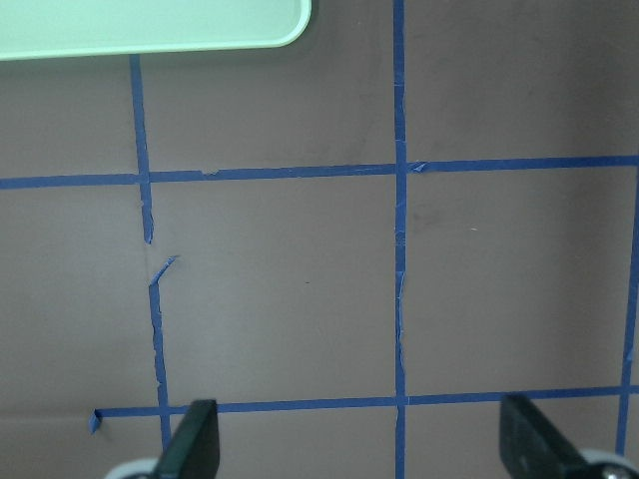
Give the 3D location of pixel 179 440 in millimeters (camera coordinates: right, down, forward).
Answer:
(-37, 52, 120)

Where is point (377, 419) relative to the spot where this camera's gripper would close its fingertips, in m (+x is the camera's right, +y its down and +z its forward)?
(0.047, 0.127, 0.320)

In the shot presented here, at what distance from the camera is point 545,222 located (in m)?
0.451

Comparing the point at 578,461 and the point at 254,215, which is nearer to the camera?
the point at 578,461

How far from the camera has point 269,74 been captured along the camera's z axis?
1.379 ft

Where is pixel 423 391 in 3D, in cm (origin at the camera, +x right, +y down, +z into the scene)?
(10.6, 15.5, 47.7)

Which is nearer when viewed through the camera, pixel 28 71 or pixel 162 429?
pixel 28 71

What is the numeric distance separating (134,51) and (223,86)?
0.080 meters

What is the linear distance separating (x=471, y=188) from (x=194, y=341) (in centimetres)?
31.0

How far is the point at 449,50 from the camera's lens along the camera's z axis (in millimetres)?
421

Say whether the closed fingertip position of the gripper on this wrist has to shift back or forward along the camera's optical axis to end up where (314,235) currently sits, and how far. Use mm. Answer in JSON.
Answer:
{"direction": "forward", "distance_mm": 286}

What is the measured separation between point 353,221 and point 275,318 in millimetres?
124

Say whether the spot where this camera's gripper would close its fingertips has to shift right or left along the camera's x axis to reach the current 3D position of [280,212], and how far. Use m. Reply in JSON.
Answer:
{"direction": "left", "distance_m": 0.051}

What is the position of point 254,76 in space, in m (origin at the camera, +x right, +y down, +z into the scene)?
(-0.060, -0.150, 0.420)

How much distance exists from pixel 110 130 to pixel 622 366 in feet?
1.834

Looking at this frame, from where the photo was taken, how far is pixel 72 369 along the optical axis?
1.517ft

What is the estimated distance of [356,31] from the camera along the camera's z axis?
1.366 ft

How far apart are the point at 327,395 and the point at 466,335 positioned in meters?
0.153

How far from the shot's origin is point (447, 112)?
0.430 m

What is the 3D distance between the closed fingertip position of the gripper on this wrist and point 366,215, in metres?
0.298

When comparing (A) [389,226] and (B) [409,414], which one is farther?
(B) [409,414]

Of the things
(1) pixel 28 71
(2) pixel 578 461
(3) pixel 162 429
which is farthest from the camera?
(3) pixel 162 429

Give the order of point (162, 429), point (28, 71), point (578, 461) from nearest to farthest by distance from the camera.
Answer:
point (578, 461)
point (28, 71)
point (162, 429)

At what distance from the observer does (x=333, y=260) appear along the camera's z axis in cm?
45.1

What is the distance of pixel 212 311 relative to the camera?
0.456 meters

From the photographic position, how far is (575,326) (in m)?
0.469

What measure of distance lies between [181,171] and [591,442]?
507 mm
